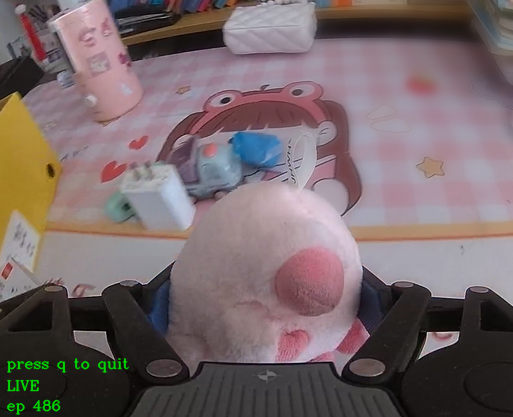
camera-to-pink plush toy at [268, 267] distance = 9.4 centimetres.
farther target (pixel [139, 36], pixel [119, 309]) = Pixel [139, 36].
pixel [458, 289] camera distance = 19.5 centimetres.
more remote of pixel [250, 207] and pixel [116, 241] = Pixel [116, 241].
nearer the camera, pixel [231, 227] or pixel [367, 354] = Pixel [367, 354].
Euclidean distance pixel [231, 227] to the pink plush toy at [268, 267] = 1.6 centimetres.
